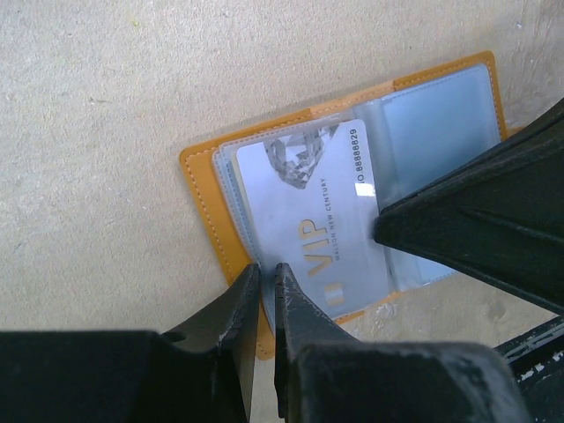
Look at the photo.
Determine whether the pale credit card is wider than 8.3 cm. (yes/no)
No.
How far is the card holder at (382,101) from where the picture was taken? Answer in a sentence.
The camera is 15.1 cm from the card holder at (382,101).
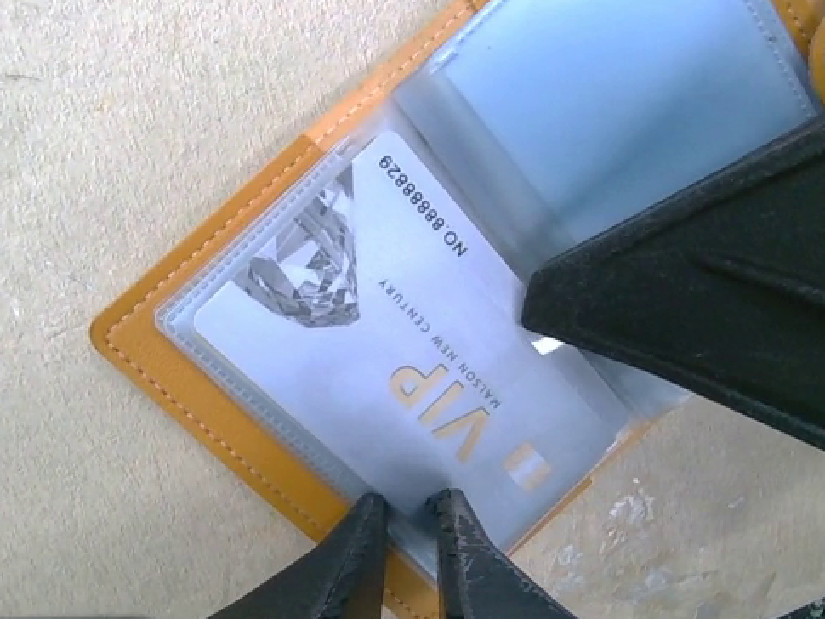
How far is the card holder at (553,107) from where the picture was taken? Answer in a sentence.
The camera is 14.1 cm from the card holder at (553,107).
